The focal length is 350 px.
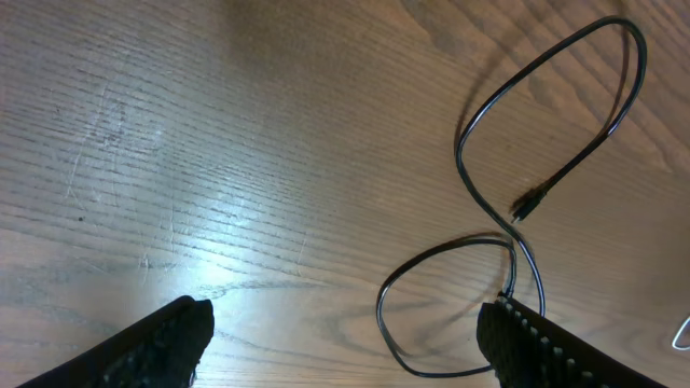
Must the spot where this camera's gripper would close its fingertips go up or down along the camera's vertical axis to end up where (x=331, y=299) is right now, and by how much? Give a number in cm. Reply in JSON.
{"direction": "down", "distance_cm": 4.8}

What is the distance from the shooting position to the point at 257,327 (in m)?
0.266

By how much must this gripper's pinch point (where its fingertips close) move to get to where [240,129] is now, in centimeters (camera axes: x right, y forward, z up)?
(-5.9, 9.9, 7.0)

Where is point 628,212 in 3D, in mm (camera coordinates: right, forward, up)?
(270, 335, -18)

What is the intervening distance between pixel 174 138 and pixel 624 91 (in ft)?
1.032

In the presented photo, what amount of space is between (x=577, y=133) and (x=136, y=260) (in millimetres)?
323

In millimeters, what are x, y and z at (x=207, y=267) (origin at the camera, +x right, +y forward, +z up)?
(-92, 230, -48)

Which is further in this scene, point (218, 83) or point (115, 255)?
point (115, 255)

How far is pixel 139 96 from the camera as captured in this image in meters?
0.173

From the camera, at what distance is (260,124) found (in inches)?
7.73

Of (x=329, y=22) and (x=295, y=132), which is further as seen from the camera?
(x=295, y=132)

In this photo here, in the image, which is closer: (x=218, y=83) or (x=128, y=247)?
(x=218, y=83)

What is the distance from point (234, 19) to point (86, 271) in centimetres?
16.9

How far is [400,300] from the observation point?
29.8 cm

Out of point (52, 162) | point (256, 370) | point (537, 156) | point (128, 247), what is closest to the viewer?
point (52, 162)

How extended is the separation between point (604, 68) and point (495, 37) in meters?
0.099

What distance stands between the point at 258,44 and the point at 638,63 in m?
0.268

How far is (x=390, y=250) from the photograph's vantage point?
10.58 inches

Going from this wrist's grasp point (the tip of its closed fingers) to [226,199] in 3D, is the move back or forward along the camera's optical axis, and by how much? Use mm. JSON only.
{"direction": "forward", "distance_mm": 116}

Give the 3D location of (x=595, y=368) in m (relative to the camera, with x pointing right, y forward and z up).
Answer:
(0.044, 0.061, -0.031)

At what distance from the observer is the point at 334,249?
9.94 inches

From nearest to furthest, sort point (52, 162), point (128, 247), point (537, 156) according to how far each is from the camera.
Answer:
point (52, 162) → point (128, 247) → point (537, 156)

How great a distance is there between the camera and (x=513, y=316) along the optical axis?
3.42 inches

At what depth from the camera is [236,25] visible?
0.560ft

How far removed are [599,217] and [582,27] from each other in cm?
18.3

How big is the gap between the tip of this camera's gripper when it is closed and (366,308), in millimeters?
205

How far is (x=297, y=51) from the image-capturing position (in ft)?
0.605
